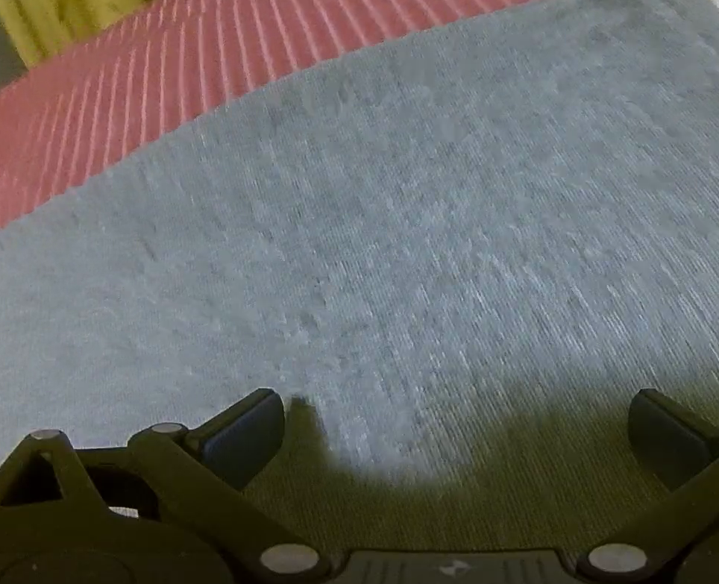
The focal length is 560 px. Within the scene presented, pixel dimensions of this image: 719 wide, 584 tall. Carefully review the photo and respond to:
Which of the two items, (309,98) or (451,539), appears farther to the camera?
(309,98)

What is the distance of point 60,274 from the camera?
217 mm

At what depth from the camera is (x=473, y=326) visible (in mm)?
155

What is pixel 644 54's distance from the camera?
191 mm

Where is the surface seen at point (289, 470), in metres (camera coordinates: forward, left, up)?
(0.146, 0.020, -0.049)

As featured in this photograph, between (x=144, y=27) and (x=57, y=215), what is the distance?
18.6 cm

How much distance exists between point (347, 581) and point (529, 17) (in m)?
0.25

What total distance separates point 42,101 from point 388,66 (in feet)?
0.86

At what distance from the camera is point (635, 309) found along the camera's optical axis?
0.464 feet

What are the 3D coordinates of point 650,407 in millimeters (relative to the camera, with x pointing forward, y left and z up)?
(103, -61, -26)

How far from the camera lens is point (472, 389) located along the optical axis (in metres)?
0.14

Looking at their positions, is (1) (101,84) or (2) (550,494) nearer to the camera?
(2) (550,494)

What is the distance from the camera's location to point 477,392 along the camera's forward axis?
0.14 metres

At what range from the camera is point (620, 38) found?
0.656ft

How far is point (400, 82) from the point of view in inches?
8.78

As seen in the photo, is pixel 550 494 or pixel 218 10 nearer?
pixel 550 494

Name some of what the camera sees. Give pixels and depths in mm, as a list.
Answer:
- bedspread [268,7]: 301 mm

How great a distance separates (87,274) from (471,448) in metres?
0.17
